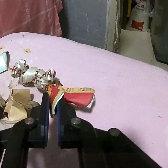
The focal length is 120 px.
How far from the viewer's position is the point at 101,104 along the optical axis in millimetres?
154

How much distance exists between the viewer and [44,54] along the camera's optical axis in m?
0.213

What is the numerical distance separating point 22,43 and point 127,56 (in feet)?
3.019

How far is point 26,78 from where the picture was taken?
0.160 metres

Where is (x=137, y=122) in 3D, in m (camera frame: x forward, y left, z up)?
(0.134, -0.065, -0.047)

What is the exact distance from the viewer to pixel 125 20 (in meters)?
1.223

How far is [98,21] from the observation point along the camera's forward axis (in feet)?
1.770

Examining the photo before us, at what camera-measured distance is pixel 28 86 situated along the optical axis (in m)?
0.173

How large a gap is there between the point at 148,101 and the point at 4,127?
7.28 inches

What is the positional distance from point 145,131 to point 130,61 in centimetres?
12.5

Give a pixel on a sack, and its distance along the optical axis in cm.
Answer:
[140,14], 112.5 cm

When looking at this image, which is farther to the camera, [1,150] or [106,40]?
[106,40]

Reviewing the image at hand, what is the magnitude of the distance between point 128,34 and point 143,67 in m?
1.175

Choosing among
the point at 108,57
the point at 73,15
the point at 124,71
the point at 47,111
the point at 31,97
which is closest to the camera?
the point at 47,111

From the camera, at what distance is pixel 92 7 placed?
49.3cm

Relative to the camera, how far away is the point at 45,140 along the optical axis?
0.226 ft

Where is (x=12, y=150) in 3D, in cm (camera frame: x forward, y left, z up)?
(5.0, 3.4, -3.6)

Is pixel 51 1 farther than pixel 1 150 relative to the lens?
Yes
